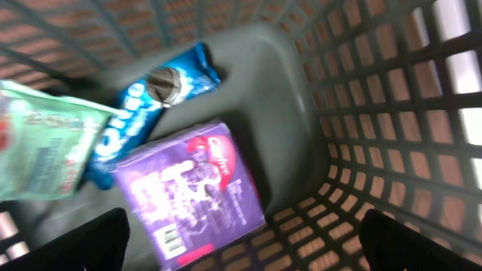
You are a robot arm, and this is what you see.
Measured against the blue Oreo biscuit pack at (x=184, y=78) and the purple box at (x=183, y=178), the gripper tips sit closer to the purple box.
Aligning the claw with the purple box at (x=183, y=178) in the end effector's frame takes 58 mm to the left and 70 mm down.
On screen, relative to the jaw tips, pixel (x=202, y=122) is higher.
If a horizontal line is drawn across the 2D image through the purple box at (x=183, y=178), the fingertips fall below it.
